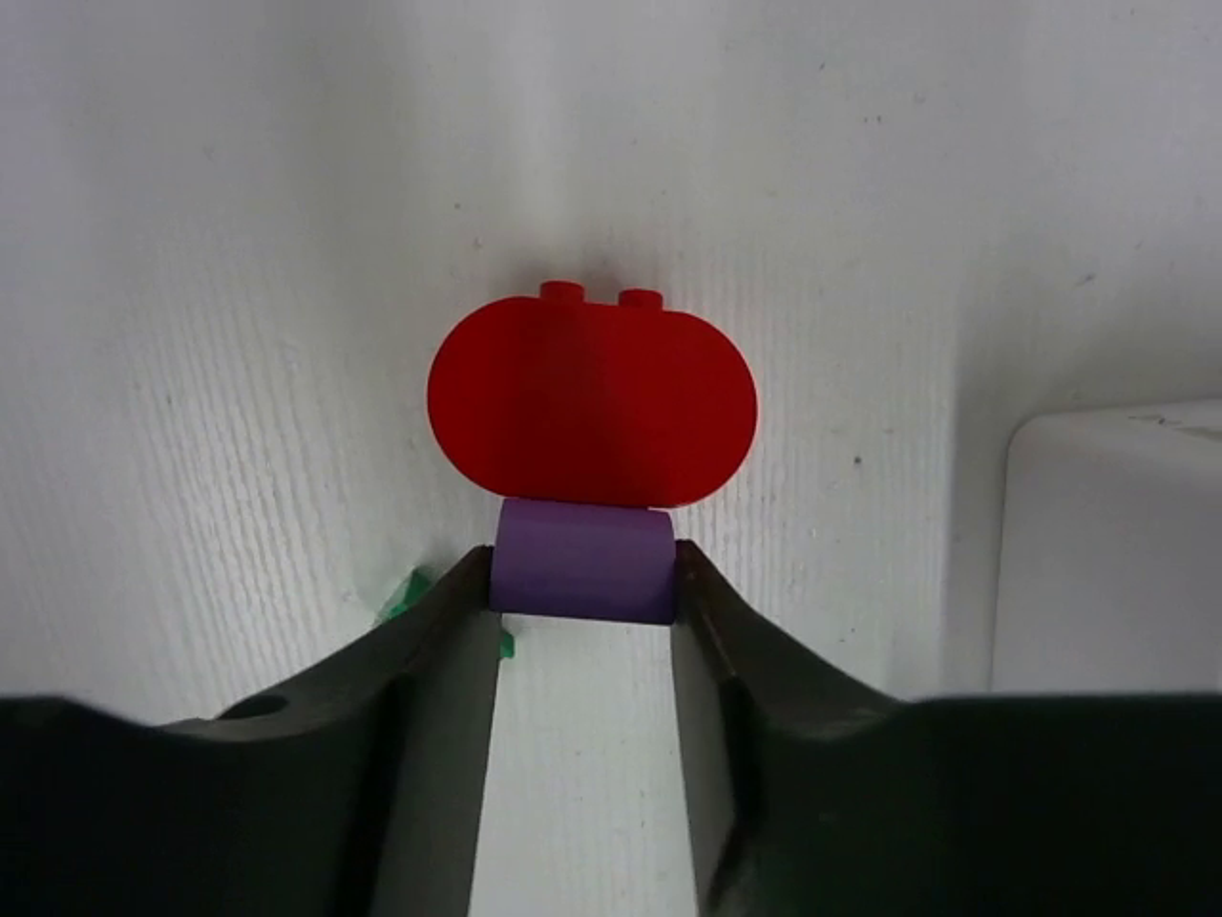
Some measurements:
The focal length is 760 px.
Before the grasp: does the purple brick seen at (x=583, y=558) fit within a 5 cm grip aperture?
Yes
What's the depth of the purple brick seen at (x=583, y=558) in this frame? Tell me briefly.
The camera sees the purple brick seen at (x=583, y=558) at a depth of 13.3 cm.
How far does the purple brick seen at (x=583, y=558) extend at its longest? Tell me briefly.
Judging from the image, the purple brick seen at (x=583, y=558) is about 3.2 cm long.
